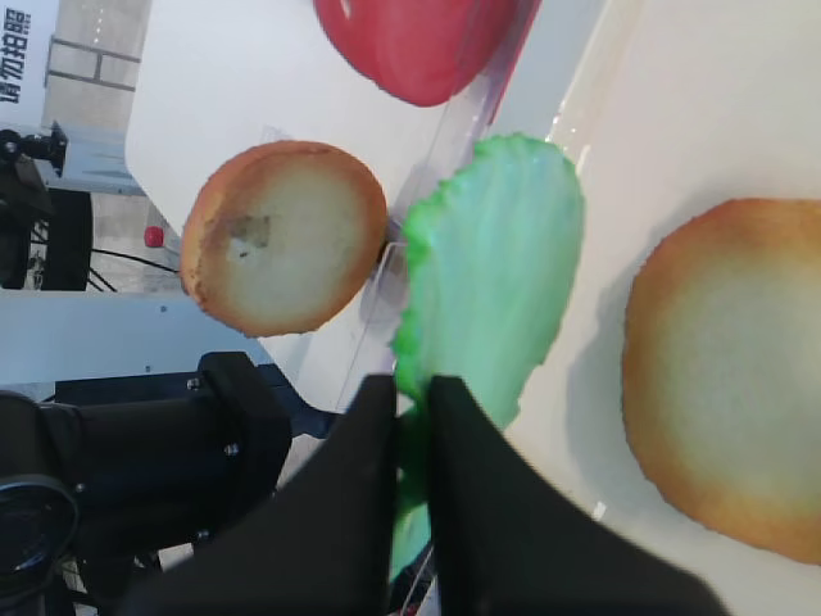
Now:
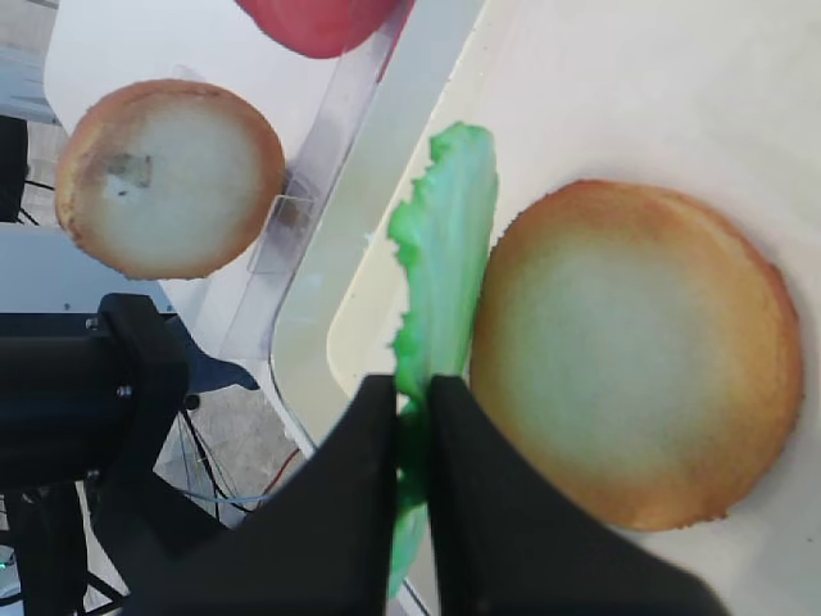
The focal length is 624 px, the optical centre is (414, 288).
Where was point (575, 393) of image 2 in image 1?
[752, 424]
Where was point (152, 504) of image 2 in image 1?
hidden
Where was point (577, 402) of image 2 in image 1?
[756, 434]
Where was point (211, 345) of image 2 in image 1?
[318, 398]
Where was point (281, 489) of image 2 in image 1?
on the gripper
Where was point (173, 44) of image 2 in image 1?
[258, 109]
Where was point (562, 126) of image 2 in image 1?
[695, 148]
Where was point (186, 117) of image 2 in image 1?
[299, 176]
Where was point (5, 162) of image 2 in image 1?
[73, 235]
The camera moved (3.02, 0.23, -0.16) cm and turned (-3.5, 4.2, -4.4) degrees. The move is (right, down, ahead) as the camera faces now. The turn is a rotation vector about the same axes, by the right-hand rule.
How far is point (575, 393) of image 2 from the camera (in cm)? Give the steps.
Same point in image 1: (752, 424)
Lens distortion: small
Corrected for the turn = (752, 424) rotated by (3.5, -4.2, 4.4) degrees = (682, 403)
Parallax in x = 682 - 575 = 107 px
Pixels from centre = 682 - 414 = 268 px
Depth = (focal length · move right - pixels from centre · move ahead) / parallax = (624 · 3.02 - 268 · (-0.16)) / 107 = (1884.48 - (-42.88)) / 107 = 1927.36 / 107 = 18.0 cm
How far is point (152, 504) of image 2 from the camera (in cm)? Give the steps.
Same point in image 1: hidden, so can't triangulate
Depth ≈ 42.2 cm
